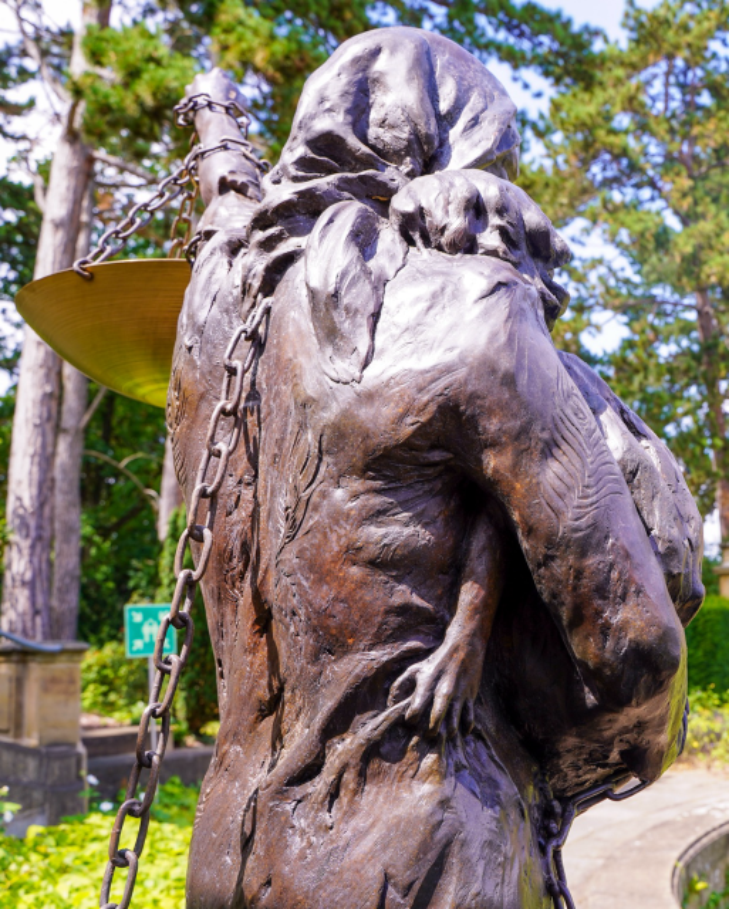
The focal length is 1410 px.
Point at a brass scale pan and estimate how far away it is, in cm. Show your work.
Location: (112, 321)
Edges: (17, 296), (174, 338)
Apparent span = sqrt((174 - 17)**2 + (338 - 296)**2) = 163 px
True span ~ 25.0 cm
Depth = focal length * true span / apparent span = 1410 * 25.0 / 163 = 216.3 cm
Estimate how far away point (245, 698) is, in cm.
166.8
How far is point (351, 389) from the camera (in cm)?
155.7
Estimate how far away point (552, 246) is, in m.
1.658
